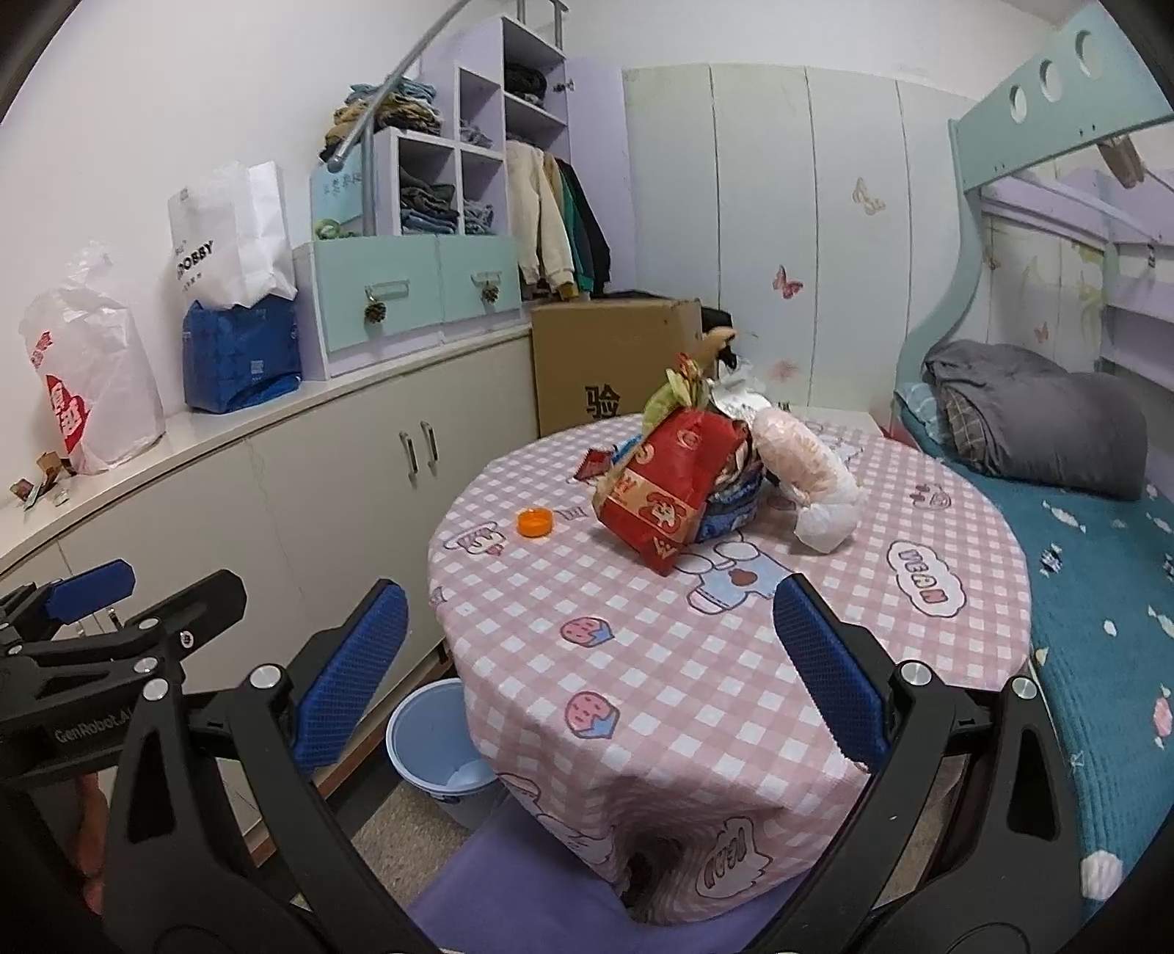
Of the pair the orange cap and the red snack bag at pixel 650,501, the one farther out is the orange cap.
